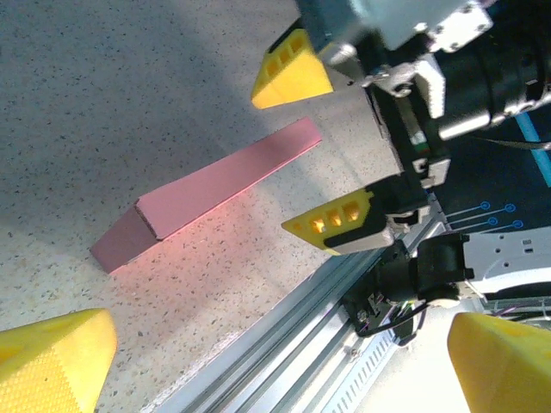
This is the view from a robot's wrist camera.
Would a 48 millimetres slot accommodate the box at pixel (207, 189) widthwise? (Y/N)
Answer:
Y
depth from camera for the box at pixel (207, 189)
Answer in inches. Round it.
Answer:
9 inches
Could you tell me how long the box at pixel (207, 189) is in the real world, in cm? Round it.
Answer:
23 centimetres
